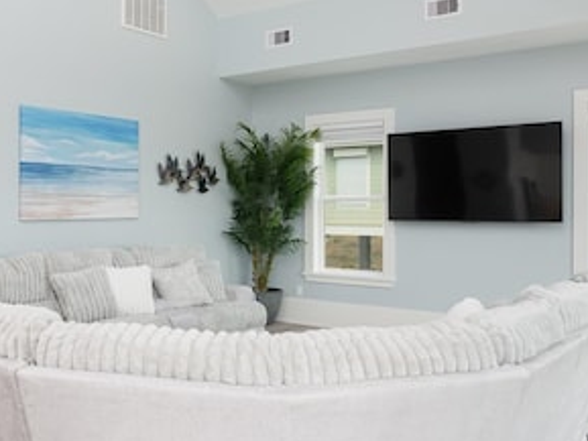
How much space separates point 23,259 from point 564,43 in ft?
15.9

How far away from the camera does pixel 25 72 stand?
201 inches

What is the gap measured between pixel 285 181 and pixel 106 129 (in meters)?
2.15

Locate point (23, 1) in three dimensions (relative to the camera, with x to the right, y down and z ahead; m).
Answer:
(-2.19, -1.79, 5.10)

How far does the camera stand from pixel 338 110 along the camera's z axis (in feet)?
24.1

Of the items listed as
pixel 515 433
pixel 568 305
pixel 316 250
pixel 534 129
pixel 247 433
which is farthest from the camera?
pixel 316 250

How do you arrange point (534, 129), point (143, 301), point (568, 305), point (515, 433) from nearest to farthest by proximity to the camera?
1. point (515, 433)
2. point (568, 305)
3. point (143, 301)
4. point (534, 129)

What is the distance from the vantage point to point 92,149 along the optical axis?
5.75m

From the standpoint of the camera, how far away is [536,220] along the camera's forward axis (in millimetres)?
6351

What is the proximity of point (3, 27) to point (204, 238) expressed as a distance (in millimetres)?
3135

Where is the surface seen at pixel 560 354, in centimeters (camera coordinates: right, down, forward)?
(88, 46, 255)

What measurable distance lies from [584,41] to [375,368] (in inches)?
202

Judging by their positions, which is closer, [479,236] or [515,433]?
[515,433]

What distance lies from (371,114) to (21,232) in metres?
3.78

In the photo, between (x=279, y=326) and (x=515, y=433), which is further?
(x=279, y=326)

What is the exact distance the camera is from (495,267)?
6.63 meters

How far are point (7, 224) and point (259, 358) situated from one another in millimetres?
3803

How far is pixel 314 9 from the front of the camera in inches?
264

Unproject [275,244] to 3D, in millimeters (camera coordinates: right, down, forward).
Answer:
(-232, 258, 7380)

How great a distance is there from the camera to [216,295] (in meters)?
5.89

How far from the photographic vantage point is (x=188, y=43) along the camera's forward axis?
6.90 meters

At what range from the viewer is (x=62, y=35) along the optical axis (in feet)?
17.9
